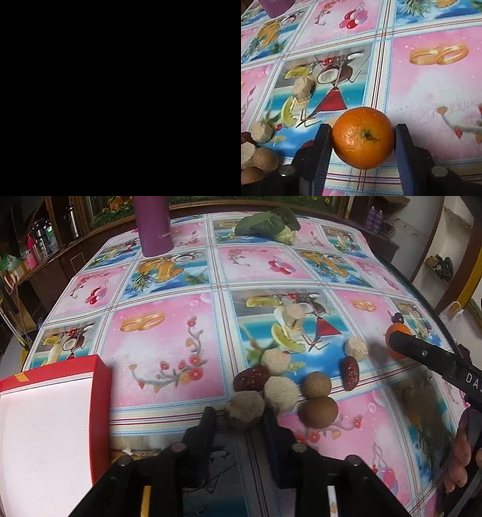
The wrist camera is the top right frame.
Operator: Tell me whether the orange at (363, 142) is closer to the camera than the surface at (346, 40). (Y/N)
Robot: Y.
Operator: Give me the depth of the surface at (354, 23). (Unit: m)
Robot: ~0.262 m.
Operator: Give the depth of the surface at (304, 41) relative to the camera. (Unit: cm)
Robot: ~28.7 cm.
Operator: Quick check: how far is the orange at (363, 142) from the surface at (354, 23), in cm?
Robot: ~19.2 cm.
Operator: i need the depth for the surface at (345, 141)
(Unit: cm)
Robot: ~11.3 cm.
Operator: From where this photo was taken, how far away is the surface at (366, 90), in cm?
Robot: ~19.0 cm.
